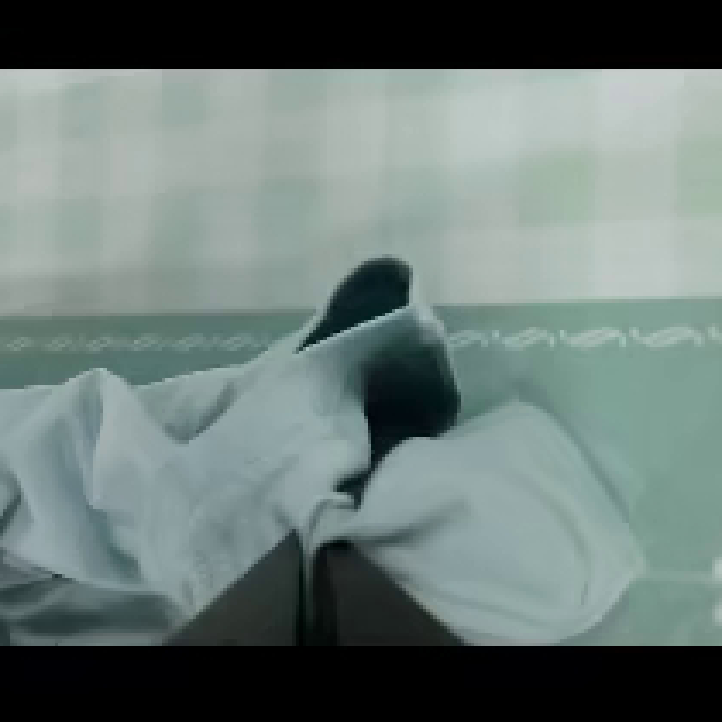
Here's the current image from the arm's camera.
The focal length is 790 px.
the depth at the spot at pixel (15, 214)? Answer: 55.2 cm
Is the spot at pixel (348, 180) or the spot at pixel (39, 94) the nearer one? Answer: the spot at pixel (348, 180)
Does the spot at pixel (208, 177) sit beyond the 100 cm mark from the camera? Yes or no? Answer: no
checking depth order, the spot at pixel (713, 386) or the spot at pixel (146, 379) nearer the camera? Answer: the spot at pixel (713, 386)
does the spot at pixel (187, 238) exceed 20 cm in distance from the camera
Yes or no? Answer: yes
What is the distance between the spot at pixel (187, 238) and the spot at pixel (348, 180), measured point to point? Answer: 11.2 cm
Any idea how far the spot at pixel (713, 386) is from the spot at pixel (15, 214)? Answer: 45.9 cm
